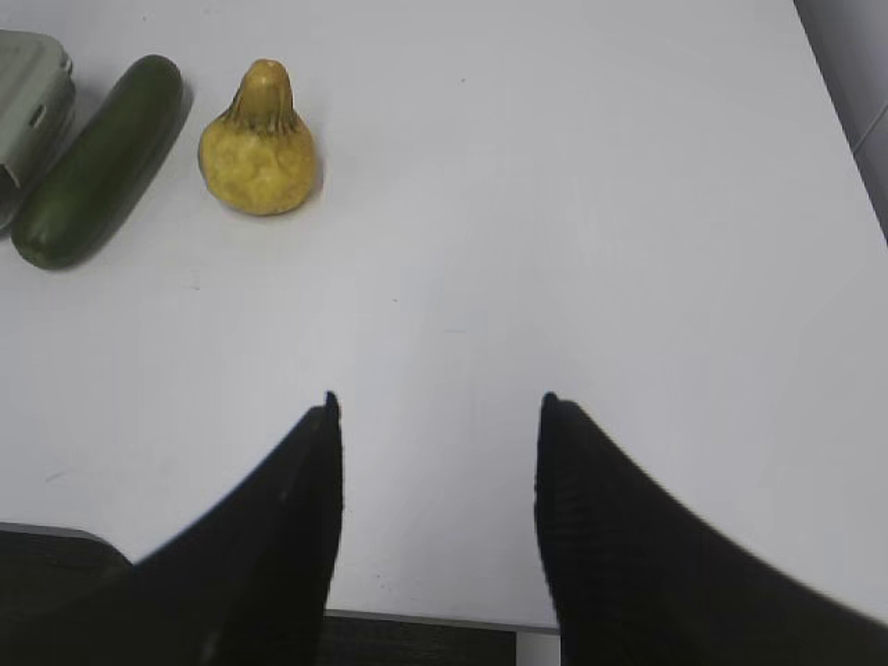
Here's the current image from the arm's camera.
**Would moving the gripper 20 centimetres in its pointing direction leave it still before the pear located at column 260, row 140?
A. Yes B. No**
A

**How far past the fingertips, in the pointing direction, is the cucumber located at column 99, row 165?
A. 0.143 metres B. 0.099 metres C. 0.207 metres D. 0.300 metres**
D

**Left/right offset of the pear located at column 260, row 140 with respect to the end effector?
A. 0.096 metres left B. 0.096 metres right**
A

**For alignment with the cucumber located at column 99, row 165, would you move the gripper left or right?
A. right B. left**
B

